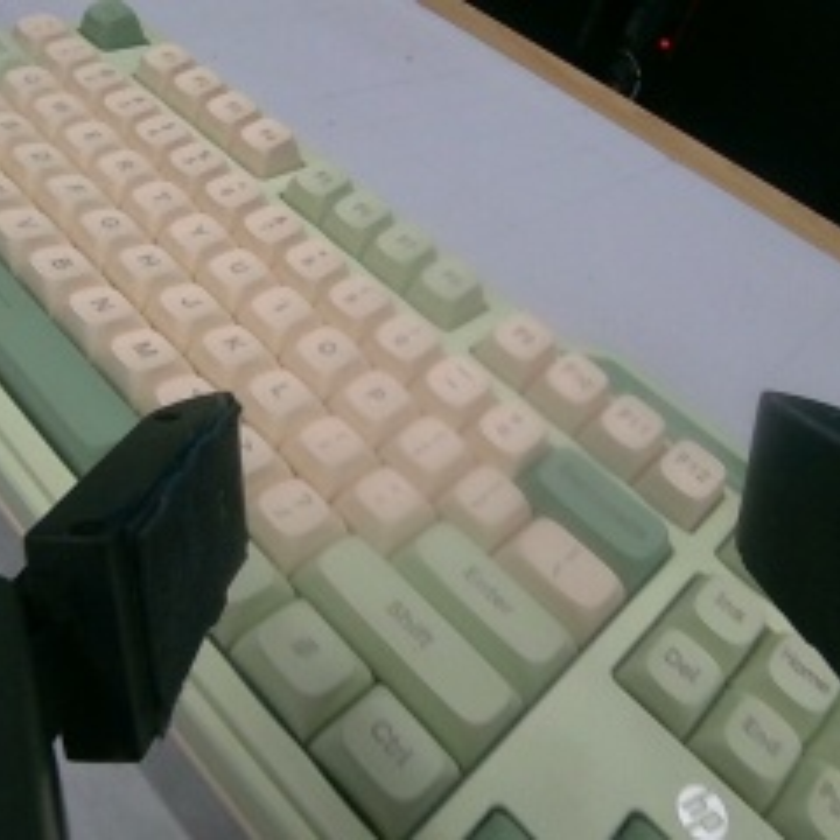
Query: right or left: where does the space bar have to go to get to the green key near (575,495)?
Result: Right
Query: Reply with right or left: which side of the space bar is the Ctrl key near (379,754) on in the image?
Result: Right
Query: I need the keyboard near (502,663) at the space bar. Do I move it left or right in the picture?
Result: Left
